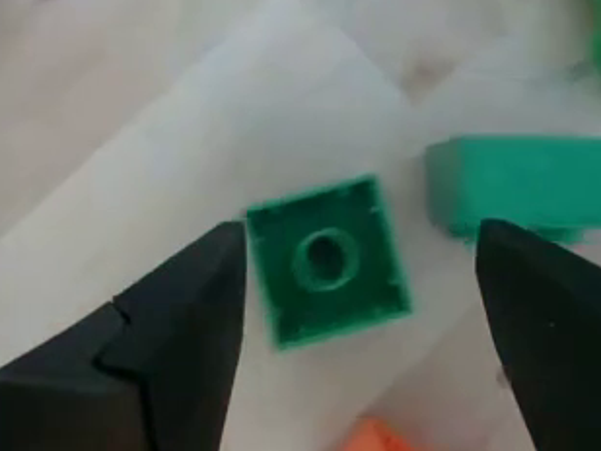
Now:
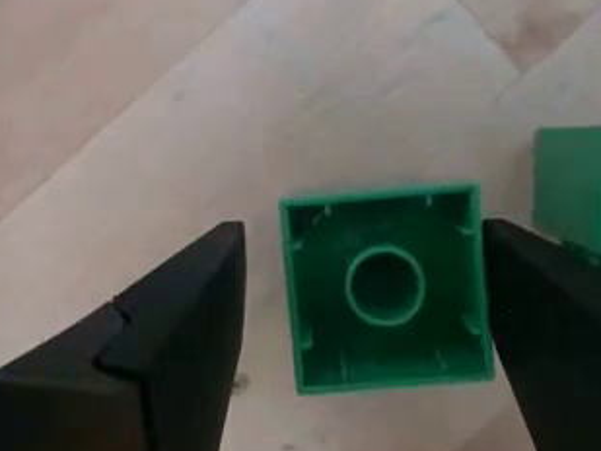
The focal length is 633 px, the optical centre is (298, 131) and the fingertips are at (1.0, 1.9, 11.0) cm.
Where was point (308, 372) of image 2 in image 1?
[281, 335]
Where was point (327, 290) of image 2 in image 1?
[280, 269]
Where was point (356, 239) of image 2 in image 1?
[302, 227]
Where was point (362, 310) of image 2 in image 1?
[307, 282]
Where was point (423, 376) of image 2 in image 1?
[357, 329]
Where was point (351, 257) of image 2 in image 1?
[298, 241]
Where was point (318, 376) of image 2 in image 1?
[286, 336]
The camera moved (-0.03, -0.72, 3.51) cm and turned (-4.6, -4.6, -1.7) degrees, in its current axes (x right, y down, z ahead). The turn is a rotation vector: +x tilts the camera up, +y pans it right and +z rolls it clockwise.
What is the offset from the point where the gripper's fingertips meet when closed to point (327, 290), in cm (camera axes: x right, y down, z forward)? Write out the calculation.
Match in image 1: (280, 269)
Lens distortion: small
With the camera's turn undone = (280, 269) rotated by (4.6, 4.6, 1.7) degrees = (327, 217)
Disparity in y = 217 − 290 = -73 px
Pixels from centre = 217 − 131 = 86 px
Depth = (focal length × move down − pixels from centre × move ahead) ÷ disparity = (633 × (-0.72) − 86 × 3.51) ÷ (-73) = (-455.76 − 301.86) ÷ (-73) = -757.62 ÷ (-73) = 10.4 cm
Right of the camera = (x − centre x) × depth ÷ focal length = (327 − 298) × 10.4 ÷ 633 = 0.5 cm
Down from the camera = (y − centre y) × depth ÷ focal length = (290 − 131) × 10.4 ÷ 633 = 2.6 cm
From the fingertips = (right, down, depth) − fingertips = (0.5, 2.6, 10.4) − (1.0, 1.9, 11.0) = (-0.5, 0.7, -0.6) cm
Is that point where the fingertips would close? yes
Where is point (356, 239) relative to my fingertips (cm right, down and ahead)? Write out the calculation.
Match in image 1: (302, 227)
Lens distortion: small
With the camera's turn undone = (302, 227) rotated by (4.6, 4.6, 1.7) degrees = (351, 177)
Disparity in y = 177 − 239 = -62 px
Pixels from centre = 177 − 131 = 46 px
Depth = (focal length × move down − pixels from centre × move ahead) ÷ disparity = (633 × (-0.72) − 46 × 3.51) ÷ (-62) = (-455.76 − 161.46) ÷ (-62) = -617.22 ÷ (-62) = 10.0 cm
Right of the camera = (x − centre x) × depth ÷ focal length = (356 − 298) × 10.0 ÷ 633 = 0.9 cm
Down from the camera = (y − centre y) × depth ÷ focal length = (239 − 131) × 10.0 ÷ 633 = 1.7 cm
From the fingertips = (right, down, depth) − fingertips = (0.9, 1.7, 10.0) − (1.0, 1.9, 11.0) = (-0.1, -0.2, -1.0) cm
Is that point where the fingertips would close? yes
